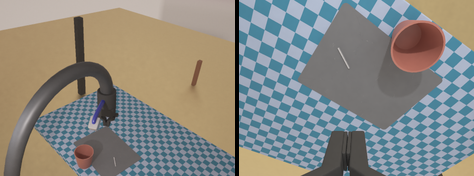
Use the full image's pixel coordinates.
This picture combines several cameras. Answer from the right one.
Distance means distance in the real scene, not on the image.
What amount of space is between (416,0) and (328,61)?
0.945 meters

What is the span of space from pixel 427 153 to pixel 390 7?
44.7 cm

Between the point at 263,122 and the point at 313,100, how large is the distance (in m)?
0.175

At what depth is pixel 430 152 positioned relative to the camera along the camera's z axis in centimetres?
50.6

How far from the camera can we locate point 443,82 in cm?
37.0

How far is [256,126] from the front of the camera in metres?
0.475

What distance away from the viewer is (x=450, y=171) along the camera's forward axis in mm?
2008

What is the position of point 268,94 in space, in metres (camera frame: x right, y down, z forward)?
(-0.221, 0.017, 0.411)

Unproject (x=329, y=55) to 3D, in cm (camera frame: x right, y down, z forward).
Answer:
(-5.8, -6.9, 34.5)

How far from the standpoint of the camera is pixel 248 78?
388 mm

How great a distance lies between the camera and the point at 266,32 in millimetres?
327

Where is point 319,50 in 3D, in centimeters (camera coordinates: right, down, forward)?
(-7.7, -8.0, 33.9)

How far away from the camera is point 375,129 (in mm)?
462

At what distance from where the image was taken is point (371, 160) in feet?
1.771

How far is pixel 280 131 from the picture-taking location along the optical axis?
0.482m

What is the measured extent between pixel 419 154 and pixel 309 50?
45.0cm
